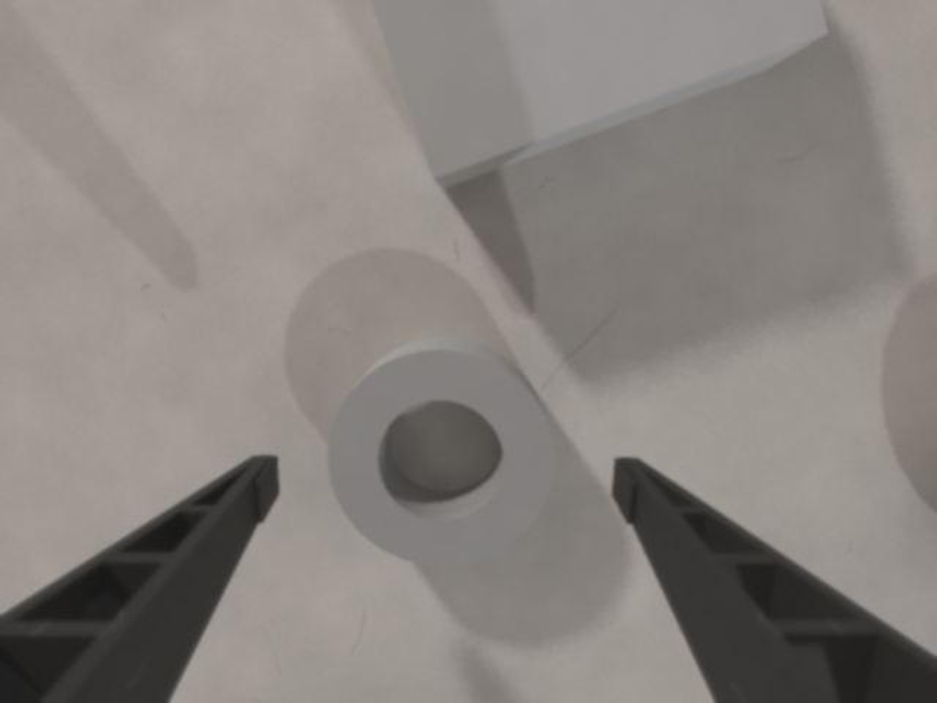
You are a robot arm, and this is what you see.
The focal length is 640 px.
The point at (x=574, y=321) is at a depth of 17.4 cm.
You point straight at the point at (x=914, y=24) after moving 11.7 cm to the right and 10.4 cm up.
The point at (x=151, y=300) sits 17.5 cm from the camera.
